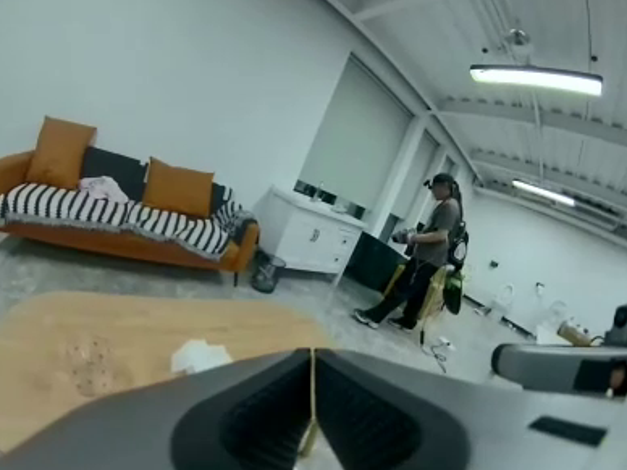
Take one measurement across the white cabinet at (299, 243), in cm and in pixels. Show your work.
Real size ≈ 66.5 cm
Opposite edges: (288, 269), (316, 204)
Size in the image = √((316 - 288)² + (269 - 204)²) = 71 px
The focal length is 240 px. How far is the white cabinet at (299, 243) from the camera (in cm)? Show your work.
Distance from the camera = focal length × real size / size in the image = 240 × 66.5 / 71 = 224.8 cm
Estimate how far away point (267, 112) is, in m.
2.08
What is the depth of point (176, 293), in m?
1.44
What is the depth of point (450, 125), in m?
3.63
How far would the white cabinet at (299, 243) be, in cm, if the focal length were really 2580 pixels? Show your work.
Distance from the camera = focal length × real size / size in the image = 2580 × 66.5 / 71 = 2416.5 cm
